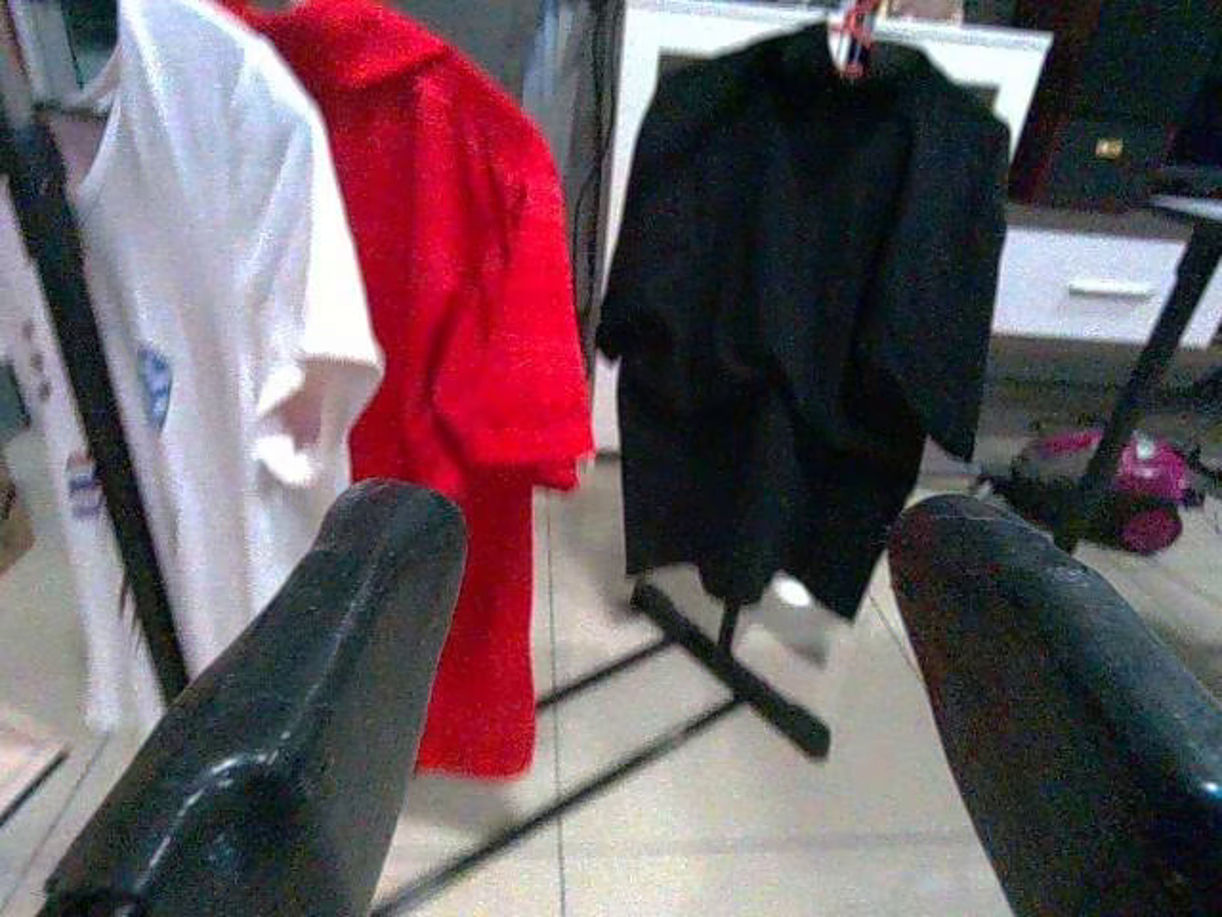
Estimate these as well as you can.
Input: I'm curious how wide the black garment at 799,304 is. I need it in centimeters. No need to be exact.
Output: 38 centimeters
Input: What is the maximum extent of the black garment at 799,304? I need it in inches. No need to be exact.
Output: 23 inches
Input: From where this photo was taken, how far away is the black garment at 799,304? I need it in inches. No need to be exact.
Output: 31 inches
